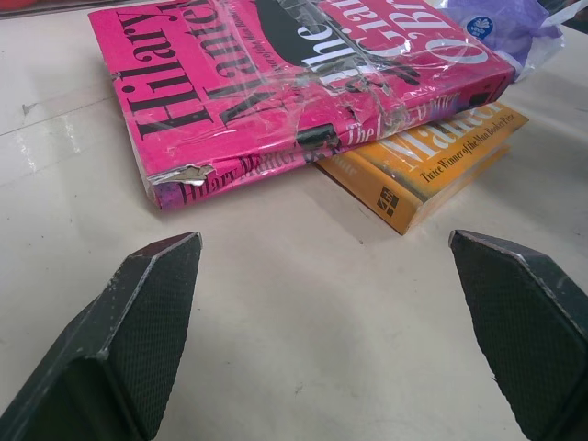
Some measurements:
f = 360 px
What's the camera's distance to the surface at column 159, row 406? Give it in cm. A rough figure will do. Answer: Looks like 7 centimetres.
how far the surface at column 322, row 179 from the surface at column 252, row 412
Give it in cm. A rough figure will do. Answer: It comes to 14 centimetres.
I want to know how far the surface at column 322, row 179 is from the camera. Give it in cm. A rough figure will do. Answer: About 22 centimetres from the camera.
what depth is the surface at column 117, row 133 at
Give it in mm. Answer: It's 217 millimetres away.
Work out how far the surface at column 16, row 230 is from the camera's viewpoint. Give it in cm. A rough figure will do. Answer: 16 centimetres.
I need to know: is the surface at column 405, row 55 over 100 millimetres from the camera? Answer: yes
